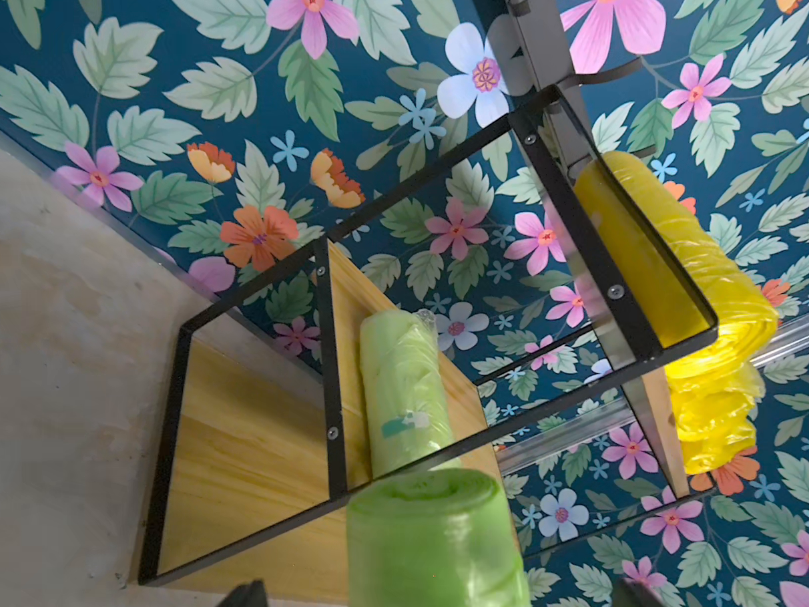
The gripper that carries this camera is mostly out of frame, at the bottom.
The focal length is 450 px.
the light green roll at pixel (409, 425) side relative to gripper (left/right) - left
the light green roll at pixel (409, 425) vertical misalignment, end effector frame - down: 6.9 centimeters
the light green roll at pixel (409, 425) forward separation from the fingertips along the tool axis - 15.9 centimeters
